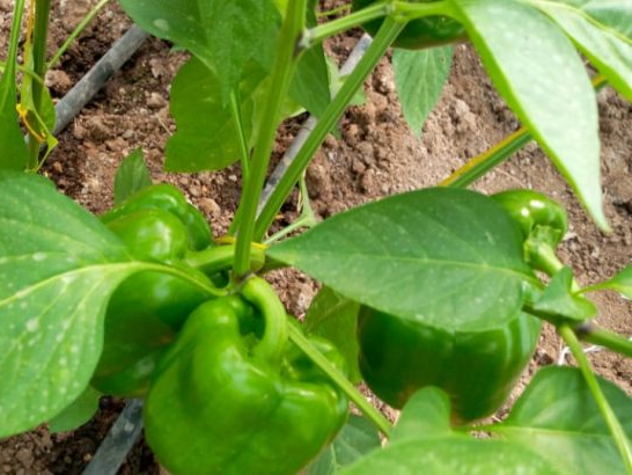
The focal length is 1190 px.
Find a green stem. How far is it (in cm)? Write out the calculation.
Location: (328, 122)
Endpoints: (254, 235), (395, 22)
Size in the image = sqrt((395 - 254)**2 + (235 - 22)**2) = 255 px
Real size ~ 10.5 cm
Distance from the camera = focal length * real size / size in the image = 1190 * 10.5 / 255 = 49.0 cm
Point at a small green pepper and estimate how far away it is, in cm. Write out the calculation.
Location: (145, 300)
Endpoints: (124, 395), (163, 210)
Size in the image = sqrt((163 - 124)**2 + (395 - 210)**2) = 189 px
Real size ~ 7.8 cm
Distance from the camera = focal length * real size / size in the image = 1190 * 7.8 / 189 = 49.1 cm
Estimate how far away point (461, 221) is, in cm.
43.3
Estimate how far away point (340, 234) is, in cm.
42.0
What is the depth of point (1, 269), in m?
0.412
